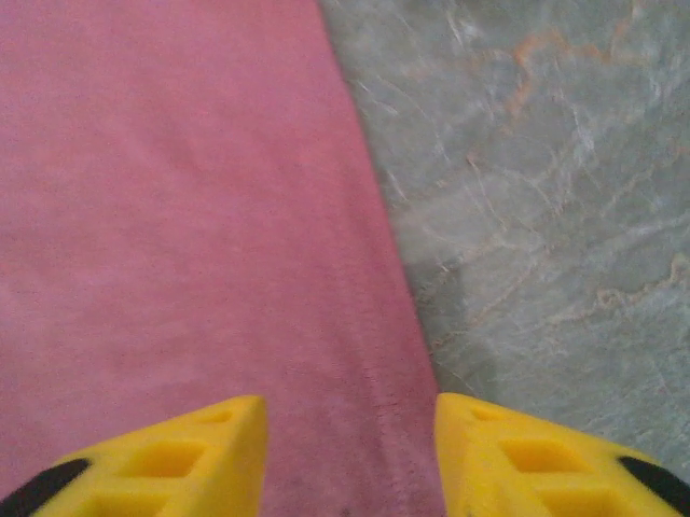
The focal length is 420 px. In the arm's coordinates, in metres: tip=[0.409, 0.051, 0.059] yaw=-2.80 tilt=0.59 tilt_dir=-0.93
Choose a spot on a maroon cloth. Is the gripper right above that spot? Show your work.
Maroon cloth: at (184, 215)
Going straight down, the gripper lands at: (375, 380)
Offset right in the picture: about -0.068 m
Offset up in the picture: about 0.055 m
Picture right, in the arm's axes = (cos(yaw), sin(yaw)) = (cos(-2.80), sin(-2.80)) = (-0.942, -0.335)
Picture up, in the arm's axes = (-sin(yaw), cos(yaw)) = (0.335, -0.942)
Move = offset right * picture right + offset up * picture up = -0.068 * (-0.942, -0.335) + 0.055 * (0.335, -0.942) = (0.082, -0.029) m
Target = tip + move = (0.409, 0.051) + (0.082, -0.029) = (0.491, 0.022) m
Length of the move = sqrt(0.082^2 + (-0.029)^2) = 0.087 m
Lined up (within 0.02 m)? 0.087 >= 0.02, so no
